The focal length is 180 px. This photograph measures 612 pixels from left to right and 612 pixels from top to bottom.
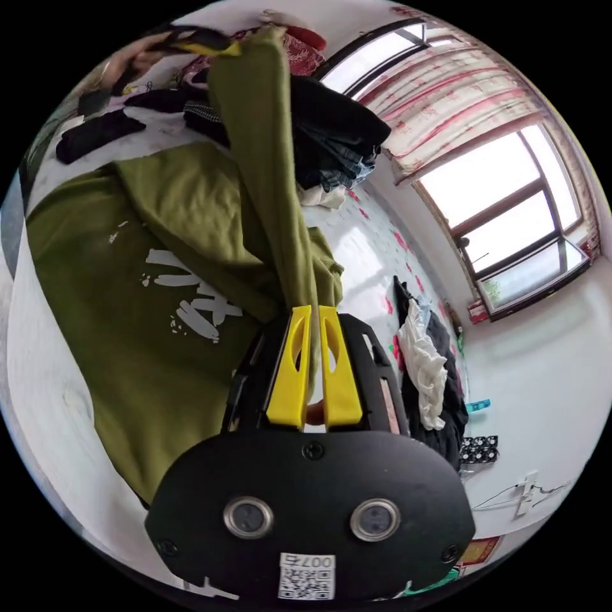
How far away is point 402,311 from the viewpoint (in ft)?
2.69

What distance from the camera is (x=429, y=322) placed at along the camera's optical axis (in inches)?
39.41

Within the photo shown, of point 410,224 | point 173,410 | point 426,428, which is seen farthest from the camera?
point 410,224

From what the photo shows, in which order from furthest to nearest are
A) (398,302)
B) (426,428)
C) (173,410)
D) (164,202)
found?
(398,302)
(426,428)
(164,202)
(173,410)

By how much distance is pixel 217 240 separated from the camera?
35.1 cm

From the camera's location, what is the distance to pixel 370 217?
3.906ft

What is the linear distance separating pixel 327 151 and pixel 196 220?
524 millimetres

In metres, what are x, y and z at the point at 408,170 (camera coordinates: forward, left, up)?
(1.287, -1.037, 1.422)

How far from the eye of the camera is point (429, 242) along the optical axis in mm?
1706

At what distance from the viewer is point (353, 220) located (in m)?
0.93

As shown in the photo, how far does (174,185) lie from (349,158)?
577 millimetres

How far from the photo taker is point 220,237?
35.7 cm

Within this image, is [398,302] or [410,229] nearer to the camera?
[398,302]

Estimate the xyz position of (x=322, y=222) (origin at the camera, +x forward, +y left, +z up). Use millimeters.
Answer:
(702, -69, 380)

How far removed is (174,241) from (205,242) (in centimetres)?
6.8

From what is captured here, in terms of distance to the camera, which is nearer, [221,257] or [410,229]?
[221,257]

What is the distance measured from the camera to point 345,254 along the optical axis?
702mm

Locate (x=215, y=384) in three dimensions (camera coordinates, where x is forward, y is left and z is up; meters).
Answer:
(0.260, 0.150, -0.120)

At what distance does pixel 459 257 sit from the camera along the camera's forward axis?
1.56 m

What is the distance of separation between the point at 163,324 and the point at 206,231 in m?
0.22

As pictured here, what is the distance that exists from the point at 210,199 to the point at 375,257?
83.7 centimetres

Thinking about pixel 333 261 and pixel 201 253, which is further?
pixel 333 261

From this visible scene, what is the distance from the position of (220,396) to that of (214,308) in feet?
0.52
